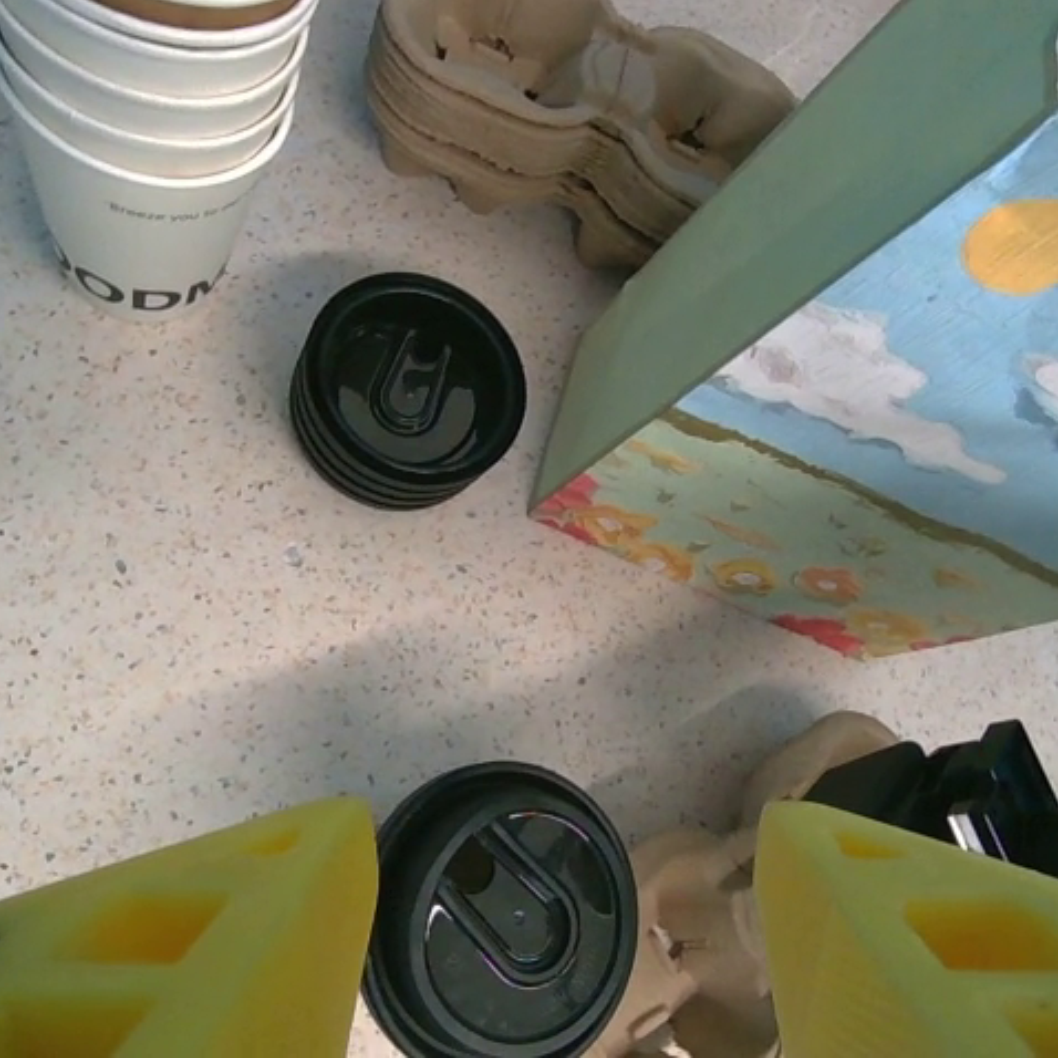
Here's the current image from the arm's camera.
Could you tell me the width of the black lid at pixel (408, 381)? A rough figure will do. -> 96 millimetres
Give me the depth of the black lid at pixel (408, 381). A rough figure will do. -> 354 millimetres
